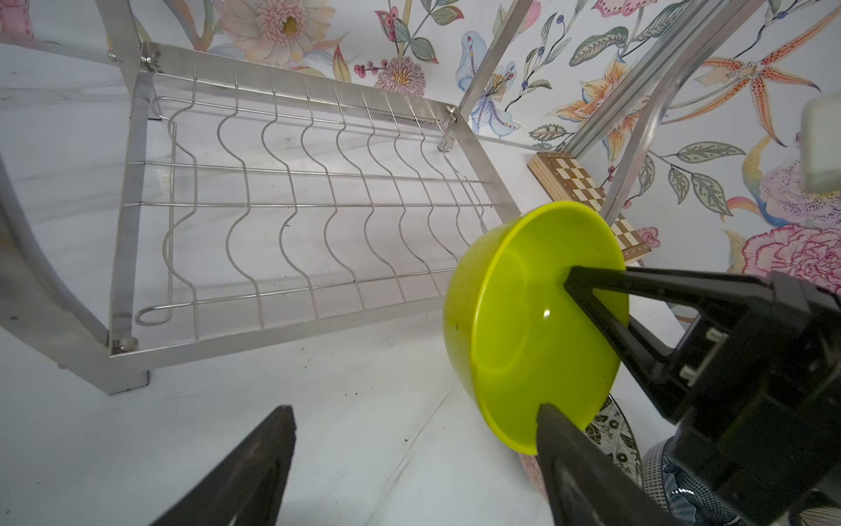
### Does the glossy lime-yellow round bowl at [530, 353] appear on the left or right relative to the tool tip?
right

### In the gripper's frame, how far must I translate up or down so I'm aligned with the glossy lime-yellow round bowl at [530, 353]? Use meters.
down 0.052 m

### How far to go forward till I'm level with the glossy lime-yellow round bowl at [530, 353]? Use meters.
0.083 m

